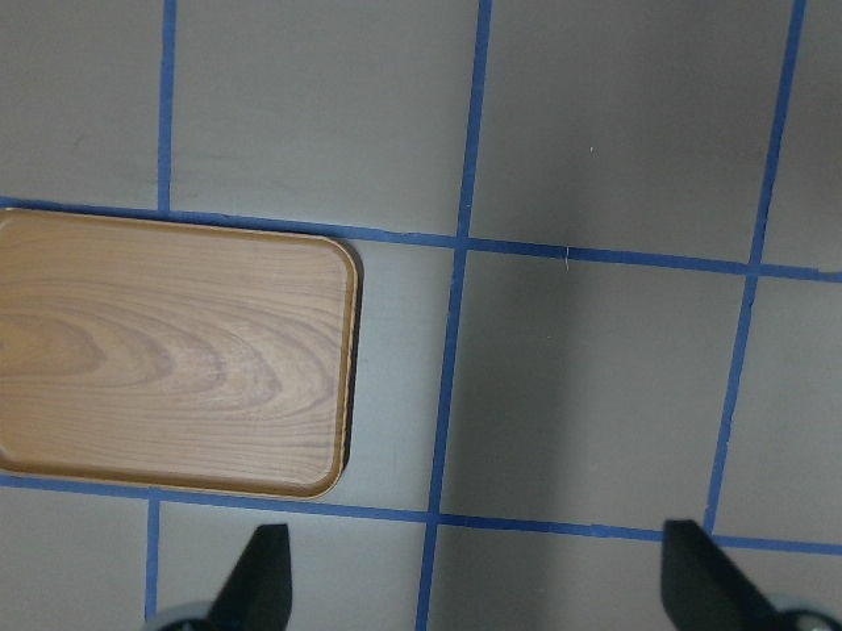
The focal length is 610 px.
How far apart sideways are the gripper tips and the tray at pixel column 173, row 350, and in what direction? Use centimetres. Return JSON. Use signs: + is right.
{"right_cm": -22.2}
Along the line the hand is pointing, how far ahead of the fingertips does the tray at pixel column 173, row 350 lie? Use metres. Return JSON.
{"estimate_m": 0.347}
